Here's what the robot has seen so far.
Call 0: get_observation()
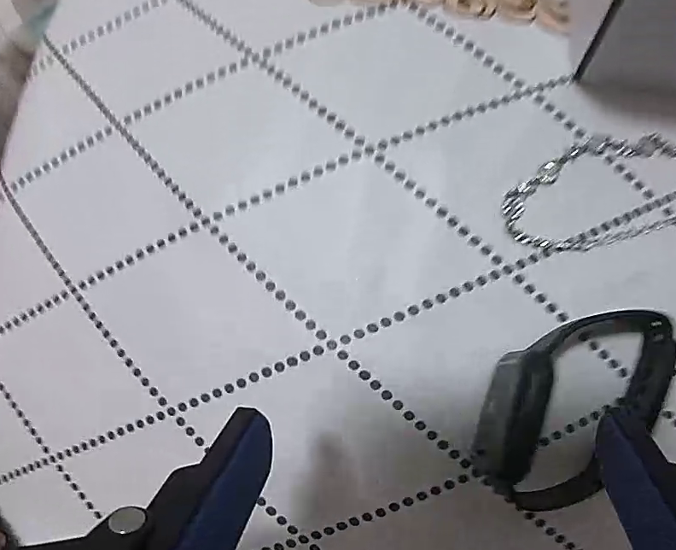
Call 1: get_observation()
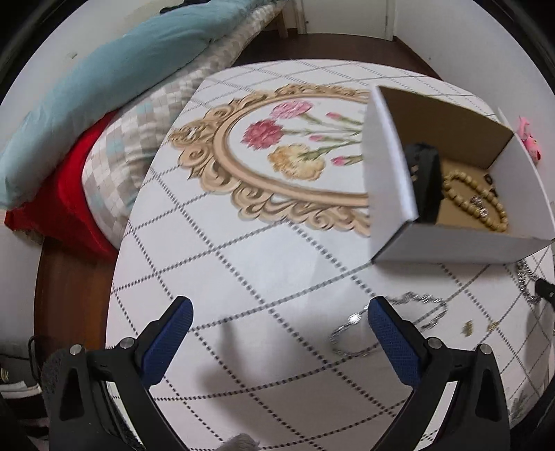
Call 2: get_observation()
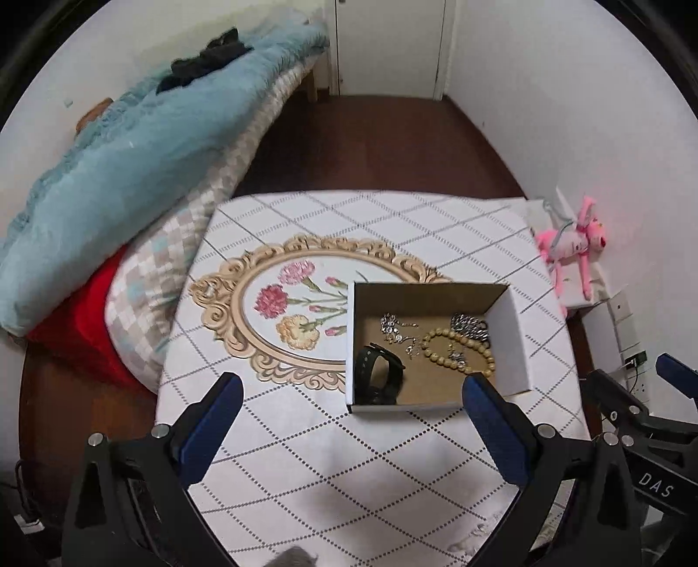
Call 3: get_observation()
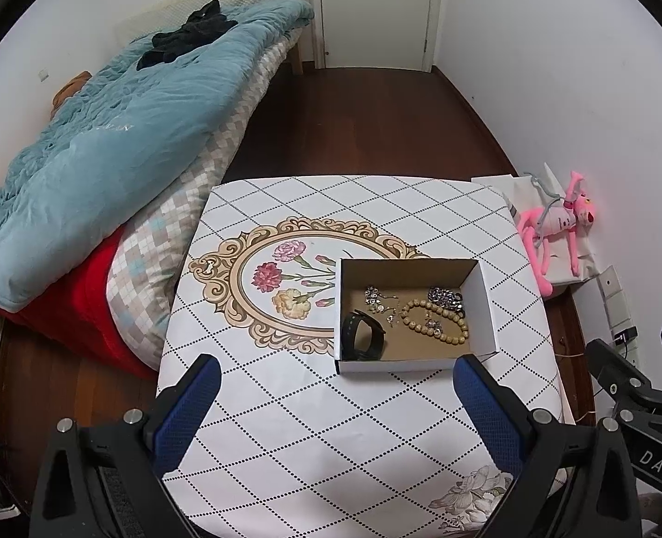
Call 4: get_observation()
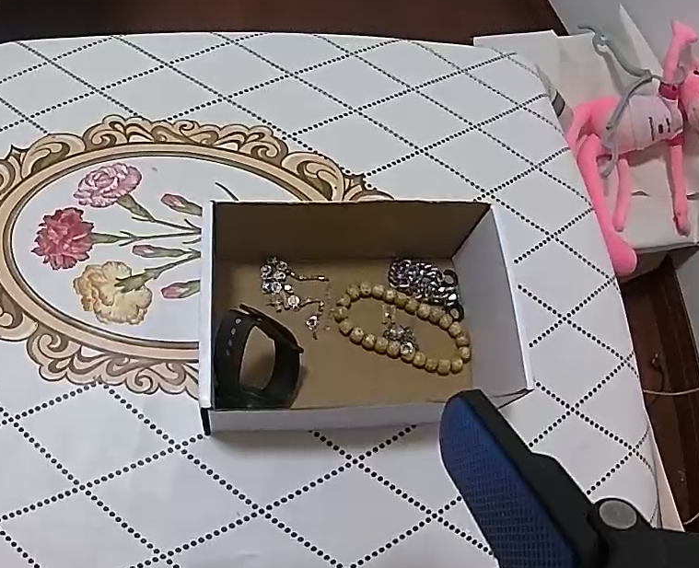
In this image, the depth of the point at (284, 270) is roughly thirty-seven centimetres.
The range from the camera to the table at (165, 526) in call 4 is thirty centimetres.
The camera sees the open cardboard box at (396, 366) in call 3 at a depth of twenty-nine centimetres.
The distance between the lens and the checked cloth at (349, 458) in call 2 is twenty-four centimetres.
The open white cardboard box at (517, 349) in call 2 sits twenty-three centimetres from the camera.
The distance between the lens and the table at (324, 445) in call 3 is twenty-eight centimetres.
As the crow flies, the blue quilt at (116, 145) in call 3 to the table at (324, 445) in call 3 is fifty-seven centimetres.
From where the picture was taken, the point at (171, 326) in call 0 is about eighteen centimetres away.
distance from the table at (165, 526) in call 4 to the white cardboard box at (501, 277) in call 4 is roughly twenty-four centimetres
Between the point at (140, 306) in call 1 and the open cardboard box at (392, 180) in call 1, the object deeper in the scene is the point at (140, 306) in call 1.
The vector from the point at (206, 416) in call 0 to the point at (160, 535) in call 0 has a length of ten centimetres.
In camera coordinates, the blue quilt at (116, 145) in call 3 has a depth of thirty-six centimetres.
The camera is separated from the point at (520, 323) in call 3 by thirty-four centimetres.
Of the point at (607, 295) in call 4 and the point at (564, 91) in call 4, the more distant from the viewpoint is the point at (564, 91) in call 4.
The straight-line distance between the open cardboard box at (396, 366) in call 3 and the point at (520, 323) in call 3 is twenty-one centimetres.
